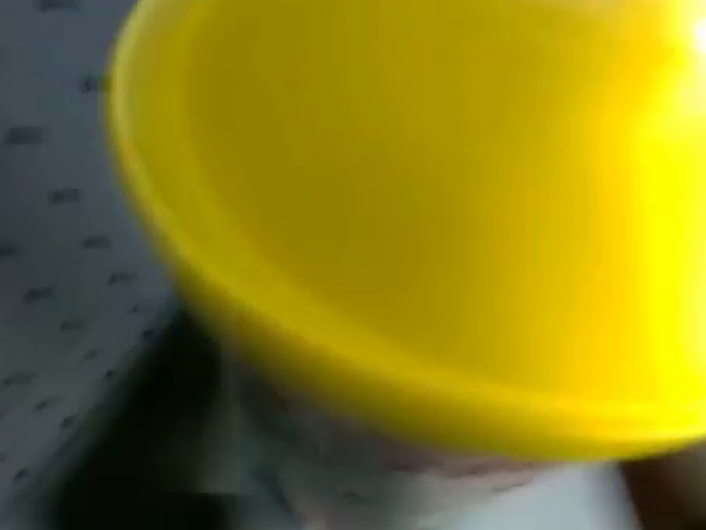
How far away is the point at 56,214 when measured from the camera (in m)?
0.17

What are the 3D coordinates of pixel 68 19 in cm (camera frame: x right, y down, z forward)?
(-7.9, -6.8, 14.3)

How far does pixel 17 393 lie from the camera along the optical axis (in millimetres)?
187

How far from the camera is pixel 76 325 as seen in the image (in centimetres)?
19.9

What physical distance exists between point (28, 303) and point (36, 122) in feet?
0.21

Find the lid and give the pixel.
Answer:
(484,224)

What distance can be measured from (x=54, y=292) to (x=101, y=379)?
0.204ft

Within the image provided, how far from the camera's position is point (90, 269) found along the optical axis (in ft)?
0.63

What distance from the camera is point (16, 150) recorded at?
0.481ft

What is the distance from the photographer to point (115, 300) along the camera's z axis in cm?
21.3

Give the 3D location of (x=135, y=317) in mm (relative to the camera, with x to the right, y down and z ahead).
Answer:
(-99, 24, 229)

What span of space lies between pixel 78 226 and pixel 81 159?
0.081 ft

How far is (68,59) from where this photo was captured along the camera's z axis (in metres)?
0.15

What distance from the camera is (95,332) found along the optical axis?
21.1cm
